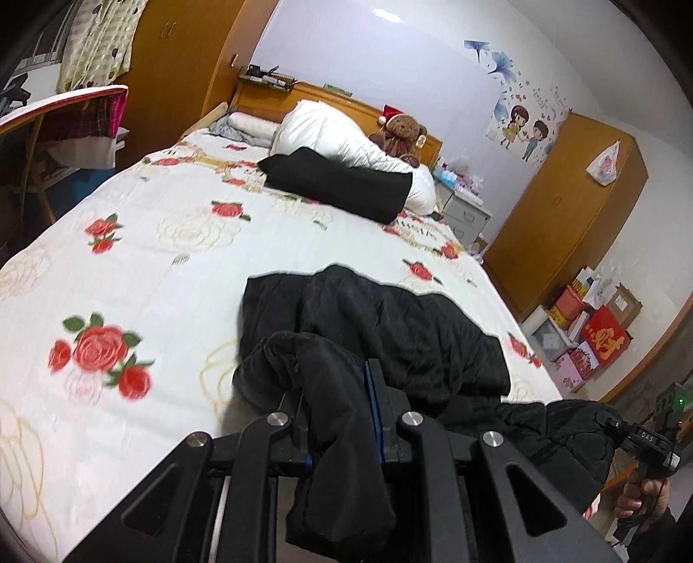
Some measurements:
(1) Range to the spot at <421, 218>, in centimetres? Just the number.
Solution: 126.1
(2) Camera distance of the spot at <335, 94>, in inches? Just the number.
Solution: 52.9
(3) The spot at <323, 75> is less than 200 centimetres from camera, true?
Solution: yes
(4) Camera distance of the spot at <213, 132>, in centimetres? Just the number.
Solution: 106.9
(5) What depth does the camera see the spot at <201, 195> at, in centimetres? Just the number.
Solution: 63.7
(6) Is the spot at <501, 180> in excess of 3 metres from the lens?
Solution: no
